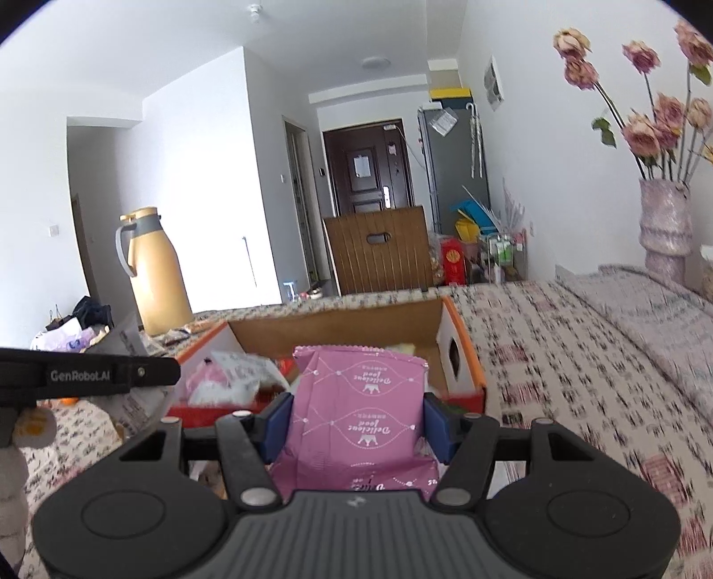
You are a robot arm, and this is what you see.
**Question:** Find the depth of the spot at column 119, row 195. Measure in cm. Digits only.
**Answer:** 281.8

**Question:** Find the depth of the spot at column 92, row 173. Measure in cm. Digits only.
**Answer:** 275.1

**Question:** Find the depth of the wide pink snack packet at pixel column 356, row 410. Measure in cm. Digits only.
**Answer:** 12.2

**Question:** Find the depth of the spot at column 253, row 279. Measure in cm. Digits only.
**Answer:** 291.1

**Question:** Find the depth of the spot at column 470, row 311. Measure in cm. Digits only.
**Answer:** 54.7

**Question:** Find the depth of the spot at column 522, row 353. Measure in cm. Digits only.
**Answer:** 38.4

